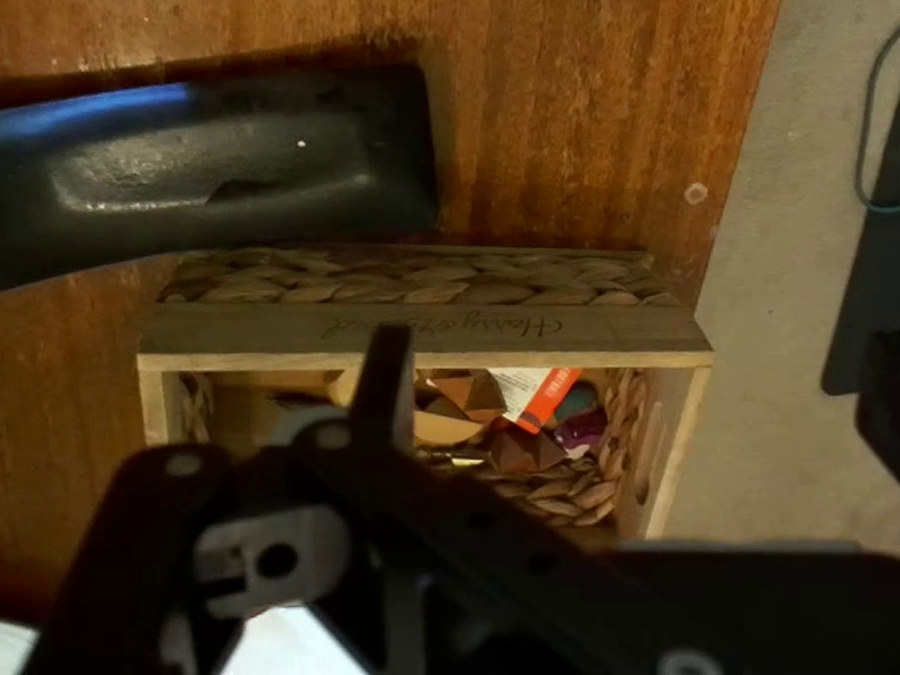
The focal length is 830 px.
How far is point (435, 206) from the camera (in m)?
0.478
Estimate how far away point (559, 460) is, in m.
0.602
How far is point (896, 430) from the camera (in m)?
0.146
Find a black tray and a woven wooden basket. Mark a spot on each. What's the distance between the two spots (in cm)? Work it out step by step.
Black tray: at (196, 180), depth ≈ 46.8 cm
Woven wooden basket: at (470, 339), depth ≈ 43.7 cm
Difference in the image plane ≈ 17.7 cm
Depth difference = 46.8 - 43.7 = 3.1 cm
Distance = sqrt(difference in the image plane^2 + depth difference^2) = sqrt(17.7^2 + 3.1^2) = 18.0 cm
